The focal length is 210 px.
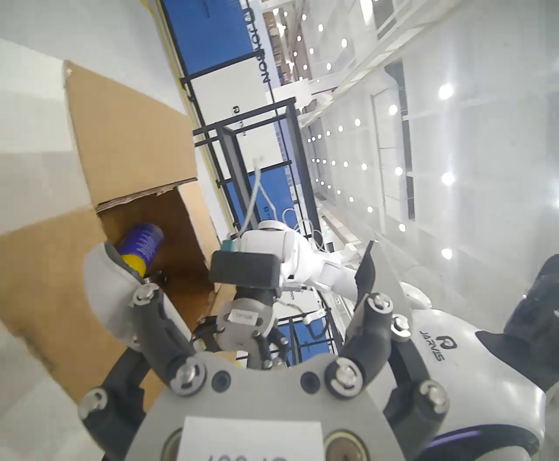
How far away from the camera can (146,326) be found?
0.227ft

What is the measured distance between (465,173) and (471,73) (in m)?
1.520

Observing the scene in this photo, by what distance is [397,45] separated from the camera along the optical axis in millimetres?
3465

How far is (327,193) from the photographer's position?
24.126ft

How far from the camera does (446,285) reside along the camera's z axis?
4.360m

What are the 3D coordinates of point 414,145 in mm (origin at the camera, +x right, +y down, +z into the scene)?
(3000, -1804, 4109)

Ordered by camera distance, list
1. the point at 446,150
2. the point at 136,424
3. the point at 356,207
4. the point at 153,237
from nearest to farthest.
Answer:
1. the point at 136,424
2. the point at 153,237
3. the point at 446,150
4. the point at 356,207

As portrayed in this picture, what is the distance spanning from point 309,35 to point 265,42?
12.530 feet

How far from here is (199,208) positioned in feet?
1.467

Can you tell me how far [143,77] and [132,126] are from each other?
2.308 m

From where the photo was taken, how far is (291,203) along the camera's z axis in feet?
10.685

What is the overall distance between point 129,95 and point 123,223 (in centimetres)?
27.6

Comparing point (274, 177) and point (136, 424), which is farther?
point (274, 177)

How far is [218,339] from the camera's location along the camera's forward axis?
0.248 metres

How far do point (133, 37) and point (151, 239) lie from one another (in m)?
2.510

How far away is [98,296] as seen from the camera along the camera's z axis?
7.7 cm

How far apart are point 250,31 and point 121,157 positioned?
10.827ft

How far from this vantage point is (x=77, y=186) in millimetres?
340

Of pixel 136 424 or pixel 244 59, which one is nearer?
pixel 136 424

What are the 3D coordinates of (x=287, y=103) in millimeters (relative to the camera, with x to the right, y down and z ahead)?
(85, -553, 871)

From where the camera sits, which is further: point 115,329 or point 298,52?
point 298,52

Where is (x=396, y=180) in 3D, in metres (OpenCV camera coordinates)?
(3.029, -1.261, 4.808)

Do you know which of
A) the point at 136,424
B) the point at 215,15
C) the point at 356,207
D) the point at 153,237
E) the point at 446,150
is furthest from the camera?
the point at 356,207
